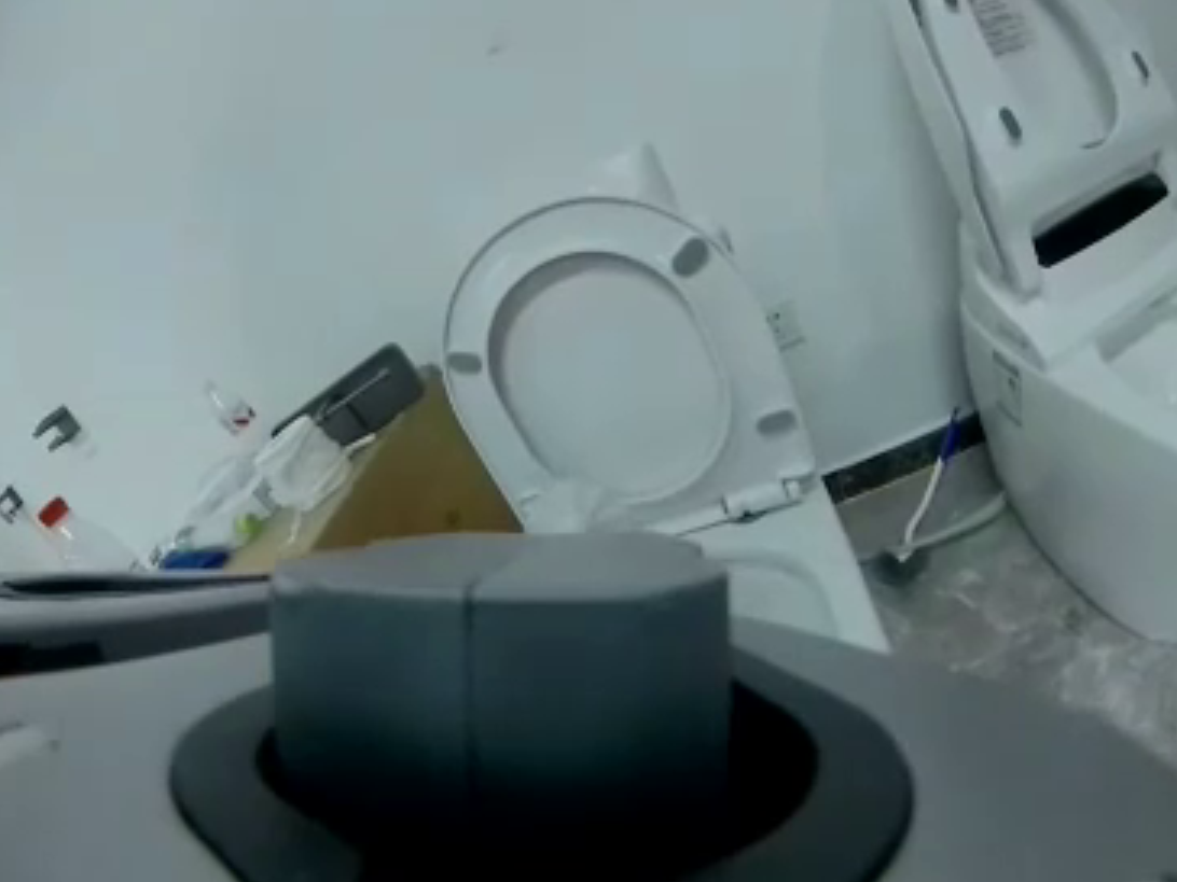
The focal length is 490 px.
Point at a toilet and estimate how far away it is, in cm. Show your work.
Pixel: (615, 376)
Endpoints: (515, 503), (793, 397)
Size in the image = √((793 - 515)² + (503 - 397)²) = 298 px
Physical size ≈ 34.1 cm
Distance = focal length × physical size / size in the image = 490 × 34.1 / 298 = 56.1 cm
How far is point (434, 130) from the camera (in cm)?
69.5
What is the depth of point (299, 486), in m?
0.617
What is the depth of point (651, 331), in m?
0.493
